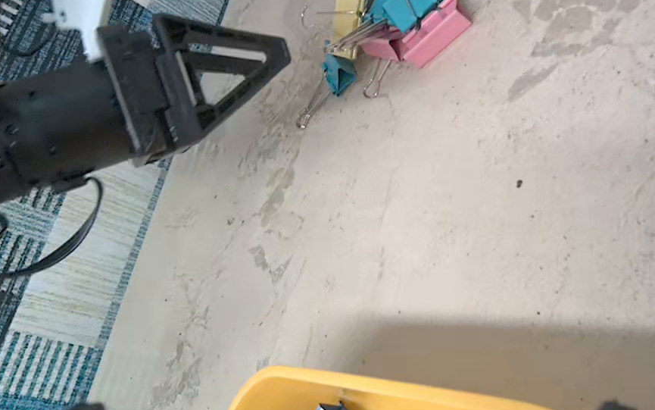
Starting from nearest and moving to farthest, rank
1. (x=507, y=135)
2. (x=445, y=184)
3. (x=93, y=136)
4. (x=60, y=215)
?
(x=93, y=136) < (x=507, y=135) < (x=445, y=184) < (x=60, y=215)

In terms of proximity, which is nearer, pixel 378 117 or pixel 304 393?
pixel 304 393

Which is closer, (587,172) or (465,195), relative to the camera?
(587,172)

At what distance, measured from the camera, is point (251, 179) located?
0.539 metres

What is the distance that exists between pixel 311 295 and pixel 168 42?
0.206 metres

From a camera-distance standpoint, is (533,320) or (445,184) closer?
(533,320)

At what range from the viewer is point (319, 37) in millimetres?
527

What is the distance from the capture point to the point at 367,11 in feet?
1.401

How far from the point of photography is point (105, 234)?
77.0 cm

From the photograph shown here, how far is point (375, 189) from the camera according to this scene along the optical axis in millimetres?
380

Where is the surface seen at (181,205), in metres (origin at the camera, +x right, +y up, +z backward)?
(-0.186, 0.004, -0.671)

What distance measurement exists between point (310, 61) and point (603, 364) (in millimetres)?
389

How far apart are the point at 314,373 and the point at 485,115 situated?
0.176m

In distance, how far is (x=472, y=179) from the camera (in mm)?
310

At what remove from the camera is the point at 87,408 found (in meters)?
0.099

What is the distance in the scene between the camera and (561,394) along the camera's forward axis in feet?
0.769

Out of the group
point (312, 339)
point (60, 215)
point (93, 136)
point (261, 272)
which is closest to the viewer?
point (93, 136)

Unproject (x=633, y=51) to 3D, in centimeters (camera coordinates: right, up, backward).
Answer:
(15.9, 7.5, -25.1)

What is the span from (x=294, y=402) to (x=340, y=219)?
134 millimetres

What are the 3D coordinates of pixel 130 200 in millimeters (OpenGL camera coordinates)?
(-295, 11, -790)

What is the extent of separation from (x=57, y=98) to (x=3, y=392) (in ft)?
1.925

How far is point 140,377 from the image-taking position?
0.594m

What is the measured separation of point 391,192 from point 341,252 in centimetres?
5.9
